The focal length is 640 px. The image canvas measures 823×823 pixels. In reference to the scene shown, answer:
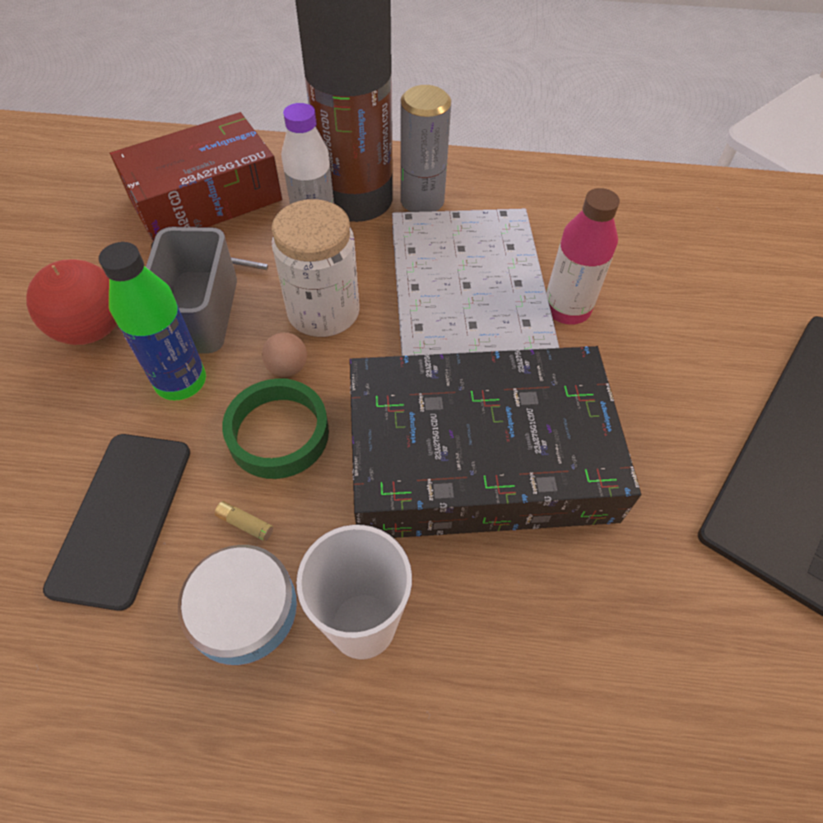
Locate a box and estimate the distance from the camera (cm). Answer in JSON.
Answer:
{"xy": [199, 175], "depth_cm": 70.2}

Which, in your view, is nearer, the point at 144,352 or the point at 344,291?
the point at 144,352

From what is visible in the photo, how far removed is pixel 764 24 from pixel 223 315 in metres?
3.035

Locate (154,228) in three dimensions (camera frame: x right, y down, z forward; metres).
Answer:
(-0.284, -0.202, 0.711)

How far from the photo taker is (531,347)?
0.635m

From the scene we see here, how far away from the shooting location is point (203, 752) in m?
0.458

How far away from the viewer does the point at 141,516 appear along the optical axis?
545mm

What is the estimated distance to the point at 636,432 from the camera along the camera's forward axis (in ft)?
1.990

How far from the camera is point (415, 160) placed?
2.295 ft

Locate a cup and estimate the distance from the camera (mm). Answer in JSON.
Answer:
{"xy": [355, 588], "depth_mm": 505}

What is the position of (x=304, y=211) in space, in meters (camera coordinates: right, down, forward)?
(-0.097, -0.183, 0.589)

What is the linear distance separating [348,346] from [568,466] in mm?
260

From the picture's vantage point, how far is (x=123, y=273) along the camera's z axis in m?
0.491

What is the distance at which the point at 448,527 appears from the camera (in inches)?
21.08

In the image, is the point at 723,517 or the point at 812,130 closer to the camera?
the point at 723,517

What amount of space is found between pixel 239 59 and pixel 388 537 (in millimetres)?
2594

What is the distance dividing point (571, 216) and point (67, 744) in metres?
0.711

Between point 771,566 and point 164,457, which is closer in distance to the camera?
point 771,566

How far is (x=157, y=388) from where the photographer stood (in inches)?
23.81
